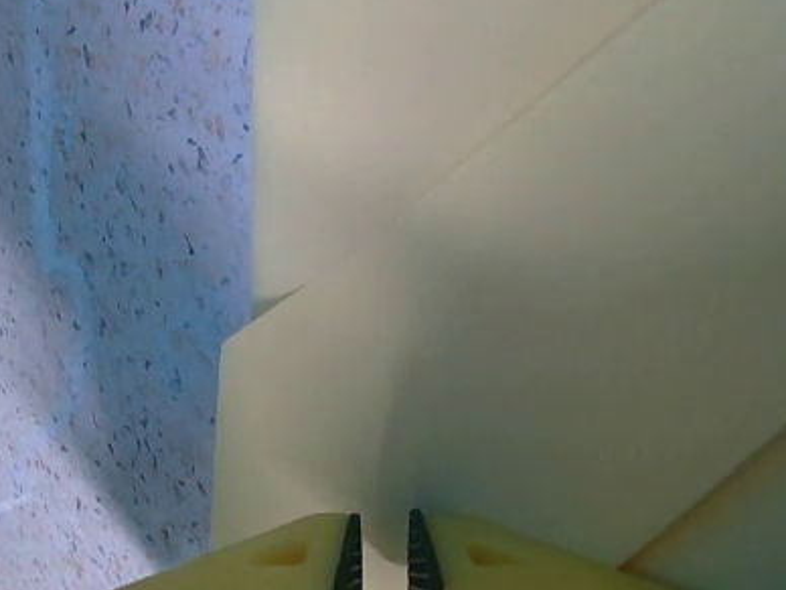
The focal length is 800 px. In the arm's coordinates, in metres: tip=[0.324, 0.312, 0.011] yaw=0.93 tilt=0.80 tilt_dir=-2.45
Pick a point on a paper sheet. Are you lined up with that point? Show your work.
Paper sheet: pixel (762, 179)
Spot straight below the gripper: (409, 538)
Error right in the image ≈ 0.036 m
Error up in the image ≈ 0.048 m
Image right, in the arm's axes = (cos(yaw), sin(yaw)) = (cos(0.93), sin(0.93)) = (0.598, 0.802)
Image up, in the arm's axes = (-sin(yaw), cos(yaw)) = (-0.802, 0.598)
Move = error right × image right + error up × image up = 0.036 × (0.598, 0.802) + 0.048 × (-0.802, 0.598) = (-0.017, 0.058) m
Target = tip + move = (0.324, 0.312) + (-0.017, 0.058) = (0.307, 0.370) m
Distance to move = √((-0.017)² + 0.058²) = 0.060 m
Lined up (within 0.02 m)? 0.060 ≥ 0.02, so no
